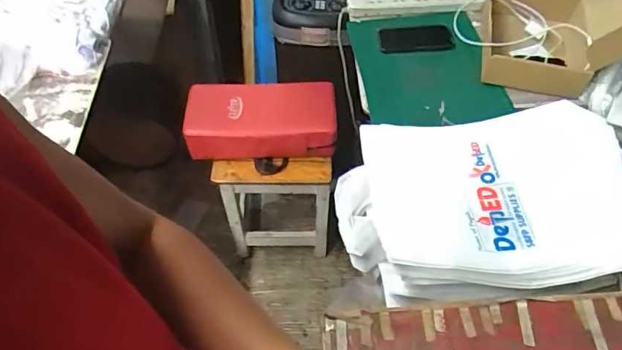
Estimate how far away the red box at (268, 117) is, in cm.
129.5
